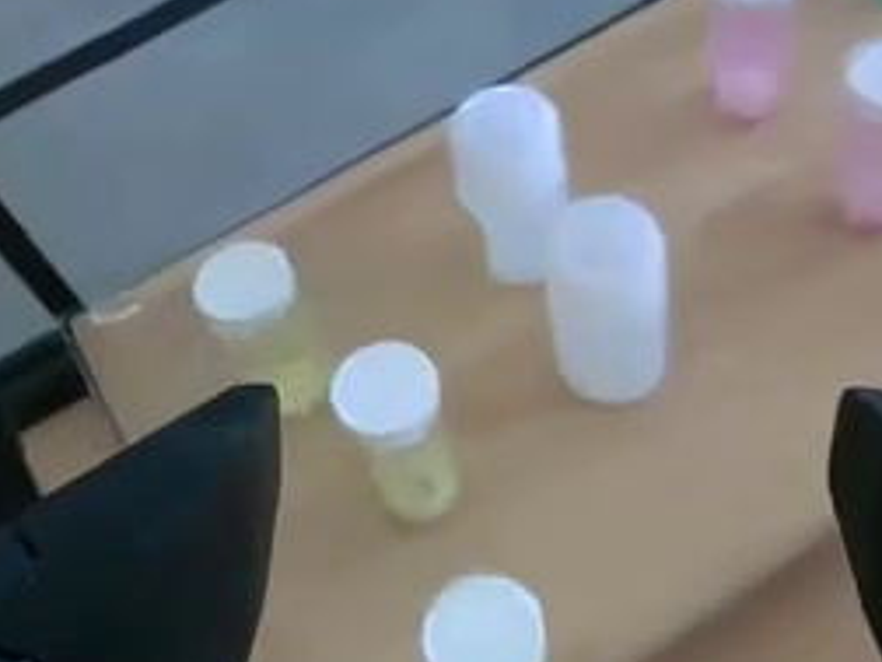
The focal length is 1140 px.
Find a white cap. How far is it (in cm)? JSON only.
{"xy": [484, 639], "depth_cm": 24.2}
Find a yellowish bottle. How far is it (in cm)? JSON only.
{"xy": [243, 285], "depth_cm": 31.0}
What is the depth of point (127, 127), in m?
1.72
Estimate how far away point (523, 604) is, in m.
0.25
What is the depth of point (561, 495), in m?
0.32
